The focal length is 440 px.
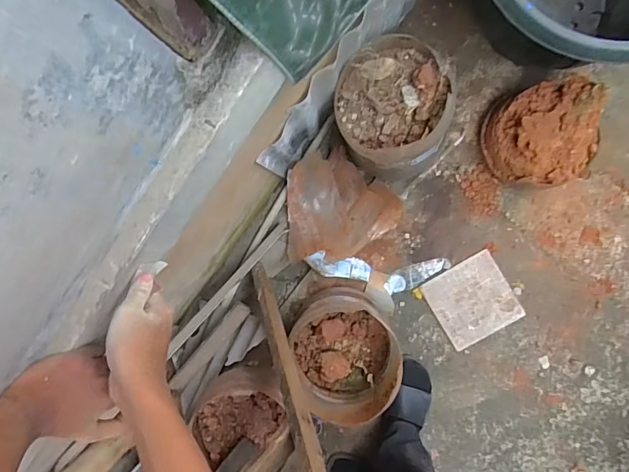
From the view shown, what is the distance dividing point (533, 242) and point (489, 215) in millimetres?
139

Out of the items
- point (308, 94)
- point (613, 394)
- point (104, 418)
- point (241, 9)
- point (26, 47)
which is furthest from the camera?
point (613, 394)

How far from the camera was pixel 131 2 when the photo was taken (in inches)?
11.15

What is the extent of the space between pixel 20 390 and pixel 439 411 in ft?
3.345

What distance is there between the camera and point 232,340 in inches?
42.83

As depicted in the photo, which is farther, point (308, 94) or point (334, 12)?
point (308, 94)

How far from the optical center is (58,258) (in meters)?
0.386

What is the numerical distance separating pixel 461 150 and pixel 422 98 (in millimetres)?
282

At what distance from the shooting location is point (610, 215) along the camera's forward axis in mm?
1152

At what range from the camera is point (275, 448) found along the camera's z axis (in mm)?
714

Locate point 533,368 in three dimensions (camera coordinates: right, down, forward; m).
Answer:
(0.577, 0.349, 1.159)

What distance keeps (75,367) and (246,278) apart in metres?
0.718

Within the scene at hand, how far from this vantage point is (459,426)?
1177mm

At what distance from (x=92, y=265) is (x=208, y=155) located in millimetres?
164

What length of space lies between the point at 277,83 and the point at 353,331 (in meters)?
0.691

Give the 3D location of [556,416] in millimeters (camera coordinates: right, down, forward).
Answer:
(634, 472, 1153)

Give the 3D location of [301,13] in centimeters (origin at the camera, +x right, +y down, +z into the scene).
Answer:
(-1.3, -22.5, 44.6)

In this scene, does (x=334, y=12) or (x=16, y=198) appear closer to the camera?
(x=16, y=198)

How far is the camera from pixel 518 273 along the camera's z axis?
3.810ft

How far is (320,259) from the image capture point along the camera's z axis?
110.1 centimetres

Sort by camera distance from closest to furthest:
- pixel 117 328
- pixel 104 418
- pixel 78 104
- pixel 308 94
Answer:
pixel 78 104
pixel 117 328
pixel 104 418
pixel 308 94

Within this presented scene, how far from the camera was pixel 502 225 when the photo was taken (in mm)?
1160

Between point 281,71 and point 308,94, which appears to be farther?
point 308,94
